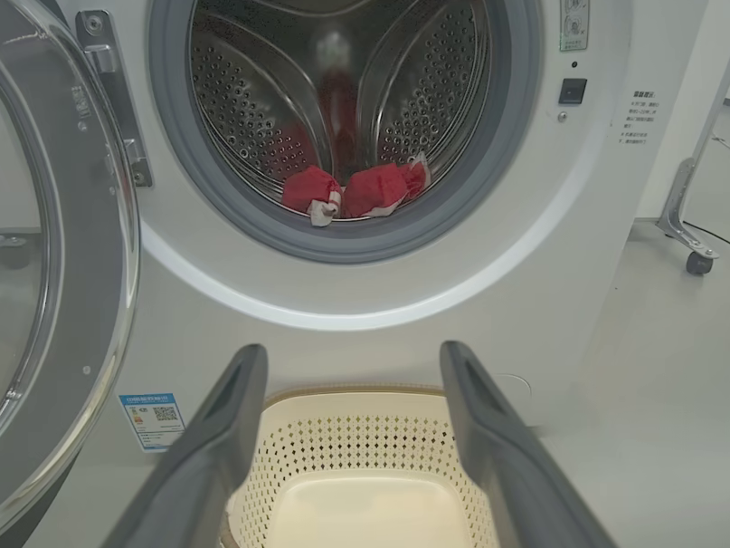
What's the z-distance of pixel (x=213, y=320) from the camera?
The camera is 472 mm from pixel (x=213, y=320).
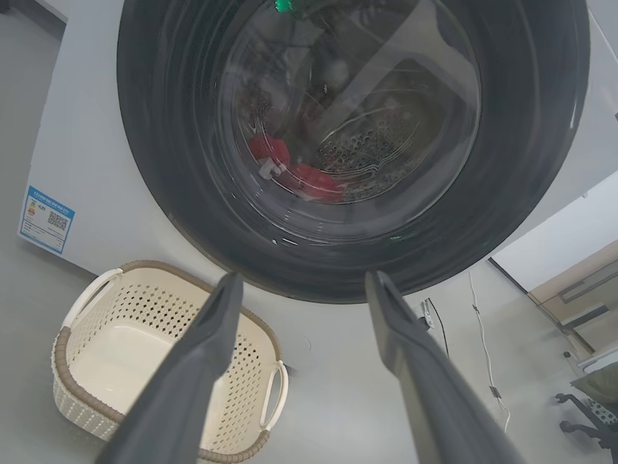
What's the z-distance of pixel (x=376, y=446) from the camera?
The camera is 785 mm from pixel (x=376, y=446).
